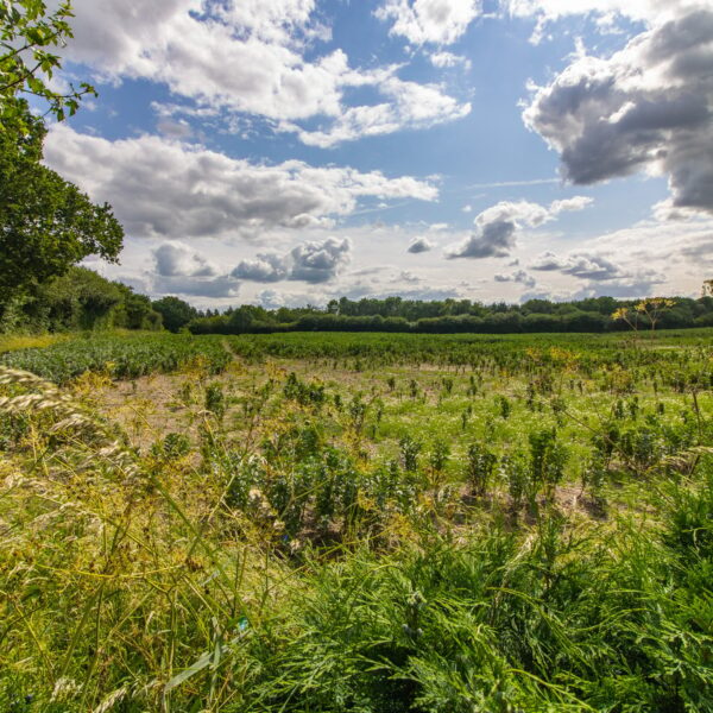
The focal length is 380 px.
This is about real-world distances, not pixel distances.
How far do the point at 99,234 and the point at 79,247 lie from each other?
193cm

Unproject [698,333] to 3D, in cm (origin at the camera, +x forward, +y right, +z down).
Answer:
(5353, 4842, -328)

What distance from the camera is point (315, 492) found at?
5965 millimetres

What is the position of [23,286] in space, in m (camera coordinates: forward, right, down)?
(19.72, -17.40, -3.63)

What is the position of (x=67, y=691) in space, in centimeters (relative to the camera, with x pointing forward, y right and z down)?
(120, -92, 107)

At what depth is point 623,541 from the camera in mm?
1826

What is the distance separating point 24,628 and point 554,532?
2.45m

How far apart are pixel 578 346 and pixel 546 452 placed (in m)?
34.4

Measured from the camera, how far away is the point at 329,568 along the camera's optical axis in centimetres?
215

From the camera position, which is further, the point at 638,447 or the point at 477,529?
the point at 638,447

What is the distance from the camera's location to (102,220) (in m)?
20.7

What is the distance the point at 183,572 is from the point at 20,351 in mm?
30534

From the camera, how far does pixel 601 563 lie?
1.72 meters

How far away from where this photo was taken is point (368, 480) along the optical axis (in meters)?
6.03

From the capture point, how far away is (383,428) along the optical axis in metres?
11.3

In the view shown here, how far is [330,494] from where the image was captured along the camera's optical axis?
6012 mm

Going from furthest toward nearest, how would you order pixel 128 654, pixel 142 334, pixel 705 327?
pixel 705 327
pixel 142 334
pixel 128 654

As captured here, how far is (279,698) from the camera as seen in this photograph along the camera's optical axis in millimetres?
1311

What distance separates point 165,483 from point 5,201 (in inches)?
826

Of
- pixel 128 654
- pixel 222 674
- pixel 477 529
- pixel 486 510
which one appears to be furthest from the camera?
pixel 486 510

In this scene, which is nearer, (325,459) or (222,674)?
(222,674)

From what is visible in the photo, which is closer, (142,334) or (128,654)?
(128,654)

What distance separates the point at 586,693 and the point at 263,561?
2.56 m
